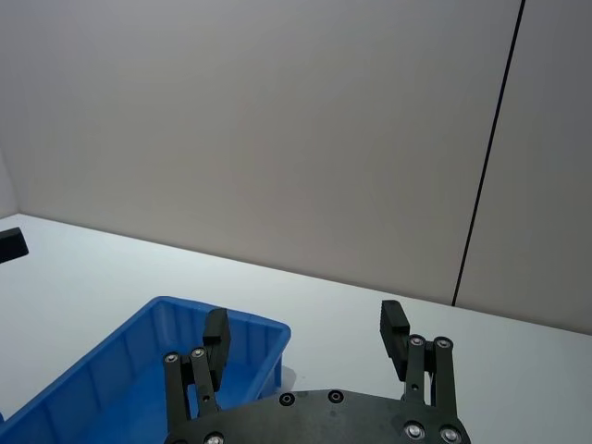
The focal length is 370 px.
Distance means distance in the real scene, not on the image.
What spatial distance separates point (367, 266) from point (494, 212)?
21.0 centimetres

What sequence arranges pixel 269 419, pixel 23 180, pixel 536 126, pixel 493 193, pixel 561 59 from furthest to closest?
pixel 23 180 > pixel 493 193 > pixel 536 126 > pixel 561 59 > pixel 269 419

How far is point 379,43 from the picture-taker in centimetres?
48.4

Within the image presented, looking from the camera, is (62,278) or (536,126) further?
(62,278)

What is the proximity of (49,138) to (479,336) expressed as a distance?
88.9 cm

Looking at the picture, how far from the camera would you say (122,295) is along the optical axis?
58.2 centimetres

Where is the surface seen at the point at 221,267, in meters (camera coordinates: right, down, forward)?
(-0.132, 0.083, 0.667)

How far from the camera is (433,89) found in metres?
0.481

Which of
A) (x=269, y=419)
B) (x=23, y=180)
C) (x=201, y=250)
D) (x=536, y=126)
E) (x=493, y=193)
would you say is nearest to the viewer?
(x=269, y=419)

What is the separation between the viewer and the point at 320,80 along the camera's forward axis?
0.530 metres

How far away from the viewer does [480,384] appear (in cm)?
43.1

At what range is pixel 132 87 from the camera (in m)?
0.644

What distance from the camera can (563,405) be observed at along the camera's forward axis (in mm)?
404

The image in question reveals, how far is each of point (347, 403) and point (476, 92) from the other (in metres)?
0.476

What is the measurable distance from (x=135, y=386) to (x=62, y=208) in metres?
0.600

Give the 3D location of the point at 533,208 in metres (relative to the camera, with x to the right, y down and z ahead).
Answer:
(0.322, -0.019, 0.487)

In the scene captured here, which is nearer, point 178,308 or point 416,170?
point 178,308

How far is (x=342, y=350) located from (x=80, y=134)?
0.652 meters

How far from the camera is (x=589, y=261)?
0.483 meters

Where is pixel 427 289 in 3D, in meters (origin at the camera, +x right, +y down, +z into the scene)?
(0.217, 0.108, 0.590)

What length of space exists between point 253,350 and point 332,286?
229 mm

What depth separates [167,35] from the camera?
588mm

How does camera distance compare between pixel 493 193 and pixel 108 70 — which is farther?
pixel 108 70
